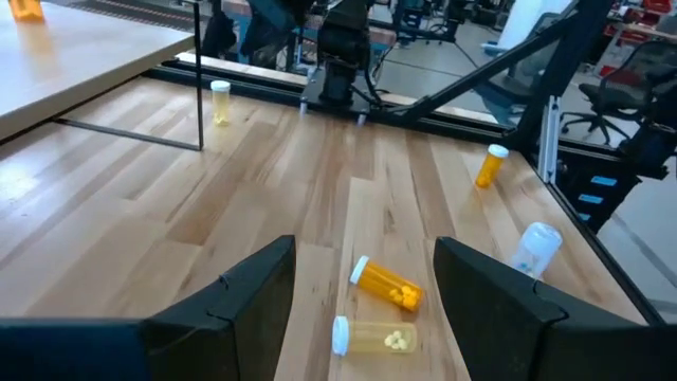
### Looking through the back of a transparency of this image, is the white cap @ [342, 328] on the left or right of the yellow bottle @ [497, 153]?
right

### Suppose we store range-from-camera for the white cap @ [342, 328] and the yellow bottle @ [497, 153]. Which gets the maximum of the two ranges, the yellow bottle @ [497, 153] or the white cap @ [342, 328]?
the yellow bottle

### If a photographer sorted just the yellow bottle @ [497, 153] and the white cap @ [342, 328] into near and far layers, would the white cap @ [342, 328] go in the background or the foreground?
the foreground

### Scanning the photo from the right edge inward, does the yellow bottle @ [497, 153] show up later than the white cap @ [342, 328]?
no

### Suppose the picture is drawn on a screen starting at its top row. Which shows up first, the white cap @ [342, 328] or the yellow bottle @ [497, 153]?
the yellow bottle

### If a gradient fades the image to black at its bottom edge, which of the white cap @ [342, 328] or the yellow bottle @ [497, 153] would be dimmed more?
the white cap

